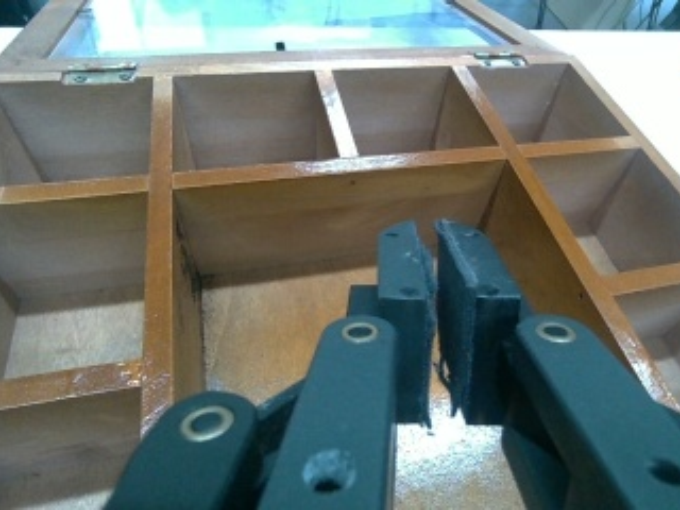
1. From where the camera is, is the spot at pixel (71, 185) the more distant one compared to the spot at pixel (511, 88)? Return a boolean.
False
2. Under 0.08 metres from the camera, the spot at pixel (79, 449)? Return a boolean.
False
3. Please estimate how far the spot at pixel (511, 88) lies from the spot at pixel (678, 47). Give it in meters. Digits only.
0.280
